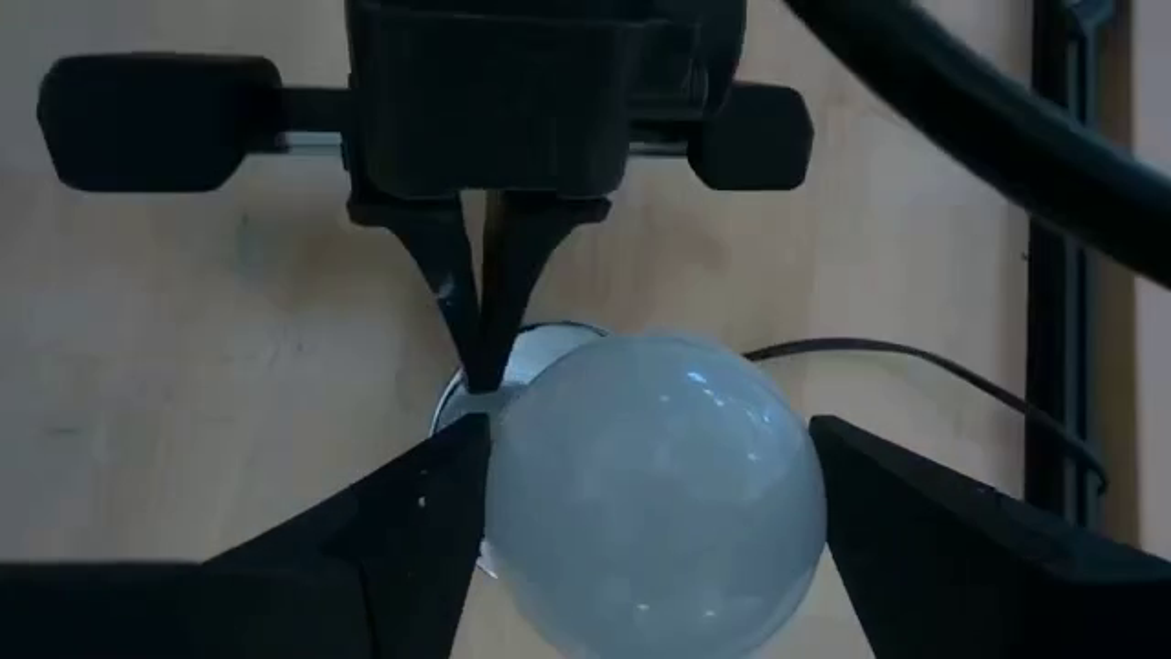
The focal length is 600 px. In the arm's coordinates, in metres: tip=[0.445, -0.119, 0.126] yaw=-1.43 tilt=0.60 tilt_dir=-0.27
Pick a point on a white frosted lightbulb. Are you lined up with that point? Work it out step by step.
White frosted lightbulb: at (652, 486)
Going straight down, the gripper lands at: (650, 432)
Error right in the image ≈ -0.005 m
Error up in the image ≈ -0.008 m
Image right, in the arm's axes = (cos(yaw), sin(yaw)) = (cos(-1.43), sin(-1.43)) = (0.140, -0.990)
Image up, in the arm's axes = (-sin(yaw), cos(yaw)) = (0.990, 0.140)
Move = error right × image right + error up × image up = -0.005 × (0.140, -0.990) + (-0.008) × (0.990, 0.140) = (-0.009, 0.004) m
Goal = tip + move = (0.445, -0.119) + (-0.009, 0.004) = (0.436, -0.115) m
Length of the move = √((-0.009)² + 0.004²) = 0.010 m
Lined up (within 0.02 m)? 0.010 < 0.02, so yes
